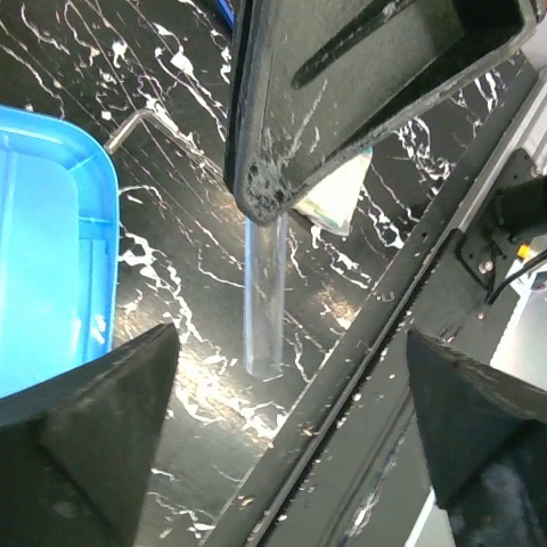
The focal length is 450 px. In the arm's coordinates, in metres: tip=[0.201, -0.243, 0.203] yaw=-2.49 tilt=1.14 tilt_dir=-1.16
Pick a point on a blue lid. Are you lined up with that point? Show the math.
Blue lid: pixel (8, 228)
Spot straight below the gripper: (162, 355)
Error right in the image ~ -0.103 m
Error up in the image ~ 0.073 m
Image right, in the arm's axes = (cos(yaw), sin(yaw)) = (cos(-2.49), sin(-2.49)) = (-0.795, -0.606)
Image up, in the arm's axes = (-sin(yaw), cos(yaw)) = (0.606, -0.795)
Move = error right * image right + error up * image up = -0.103 * (-0.795, -0.606) + 0.073 * (0.606, -0.795) = (0.126, 0.004) m
New position = tip + move = (0.201, -0.243) + (0.126, 0.004) = (0.327, -0.239) m
Distance to move = sqrt(0.126**2 + 0.004**2) = 0.126 m
Lined up (within 0.02 m)? 0.126 >= 0.02, so no
